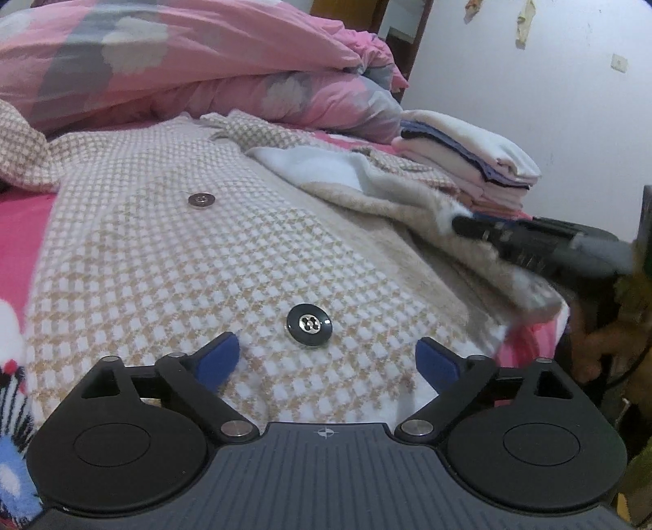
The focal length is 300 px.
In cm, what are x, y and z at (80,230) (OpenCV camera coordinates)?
(-18.7, -2.8, 17.5)

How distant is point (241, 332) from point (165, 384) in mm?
81

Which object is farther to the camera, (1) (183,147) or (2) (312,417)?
(1) (183,147)

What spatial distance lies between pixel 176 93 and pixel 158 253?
52.5cm

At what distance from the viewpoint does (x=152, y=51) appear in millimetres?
374

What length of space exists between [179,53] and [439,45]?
1941 millimetres

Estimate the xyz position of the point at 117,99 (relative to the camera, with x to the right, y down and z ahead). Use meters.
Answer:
(-0.401, -0.320, 0.413)

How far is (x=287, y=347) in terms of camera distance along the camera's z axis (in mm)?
156

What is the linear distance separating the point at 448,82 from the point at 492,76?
0.354 metres

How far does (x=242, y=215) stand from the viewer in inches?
10.36

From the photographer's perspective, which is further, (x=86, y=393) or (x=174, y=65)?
(x=174, y=65)

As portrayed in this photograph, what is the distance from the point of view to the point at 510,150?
0.526m

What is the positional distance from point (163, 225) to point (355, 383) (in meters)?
0.190

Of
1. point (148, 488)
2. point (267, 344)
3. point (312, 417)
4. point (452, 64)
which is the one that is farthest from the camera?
point (452, 64)

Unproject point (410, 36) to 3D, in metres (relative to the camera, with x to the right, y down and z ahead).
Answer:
(0.788, -2.182, 2.205)

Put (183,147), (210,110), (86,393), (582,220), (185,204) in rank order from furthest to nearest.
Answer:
(582,220) > (210,110) > (183,147) > (185,204) > (86,393)

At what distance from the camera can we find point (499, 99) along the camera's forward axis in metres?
1.312

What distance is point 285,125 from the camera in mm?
710

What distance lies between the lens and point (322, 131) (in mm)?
799

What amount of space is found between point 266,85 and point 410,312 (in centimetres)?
65.9

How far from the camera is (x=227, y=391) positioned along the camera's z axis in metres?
0.129

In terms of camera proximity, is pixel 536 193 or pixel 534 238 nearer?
pixel 534 238

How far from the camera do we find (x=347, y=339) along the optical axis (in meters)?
0.172
